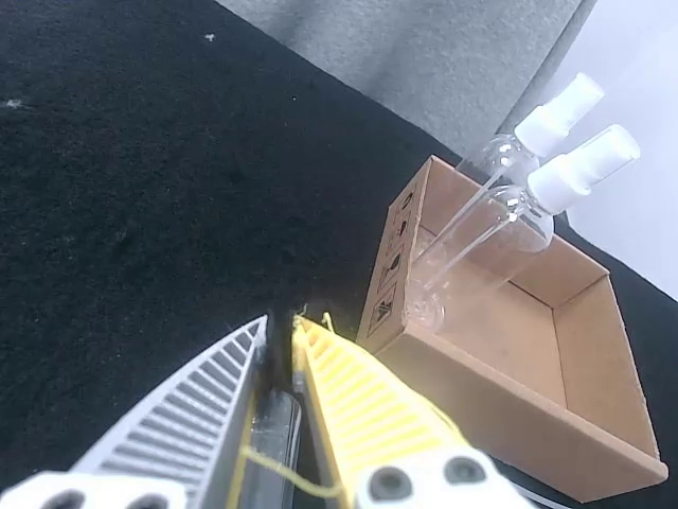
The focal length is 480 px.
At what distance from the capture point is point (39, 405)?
177mm

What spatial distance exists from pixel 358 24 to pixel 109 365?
0.477m

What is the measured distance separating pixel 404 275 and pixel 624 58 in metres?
1.558

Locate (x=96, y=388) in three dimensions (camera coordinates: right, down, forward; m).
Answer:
(-0.091, 0.055, 0.190)

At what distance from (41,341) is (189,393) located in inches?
4.98

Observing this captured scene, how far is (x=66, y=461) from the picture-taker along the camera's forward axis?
170mm

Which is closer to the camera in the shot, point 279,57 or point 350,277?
point 350,277

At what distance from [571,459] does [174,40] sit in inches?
15.13

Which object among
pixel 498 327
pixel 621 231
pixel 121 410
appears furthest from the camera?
pixel 621 231

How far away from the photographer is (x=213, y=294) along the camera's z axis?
24.2cm

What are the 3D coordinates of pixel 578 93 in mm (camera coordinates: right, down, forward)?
(131, -81, 252)

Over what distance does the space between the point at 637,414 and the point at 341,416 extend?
9.69 inches

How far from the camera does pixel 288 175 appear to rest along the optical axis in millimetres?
334

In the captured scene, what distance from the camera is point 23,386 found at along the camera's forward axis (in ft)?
0.588

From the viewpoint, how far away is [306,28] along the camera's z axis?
21.65 inches

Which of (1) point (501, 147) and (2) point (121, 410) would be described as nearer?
(2) point (121, 410)

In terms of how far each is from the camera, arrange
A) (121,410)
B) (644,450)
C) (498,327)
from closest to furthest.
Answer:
(121,410) < (644,450) < (498,327)

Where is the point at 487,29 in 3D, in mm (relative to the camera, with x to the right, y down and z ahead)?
(177, -243, 535)

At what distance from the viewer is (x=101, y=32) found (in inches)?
13.35

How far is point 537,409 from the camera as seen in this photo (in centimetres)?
21.9

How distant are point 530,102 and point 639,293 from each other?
0.869ft

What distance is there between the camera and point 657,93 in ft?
4.152

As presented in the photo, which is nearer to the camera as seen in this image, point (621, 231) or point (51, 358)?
point (51, 358)
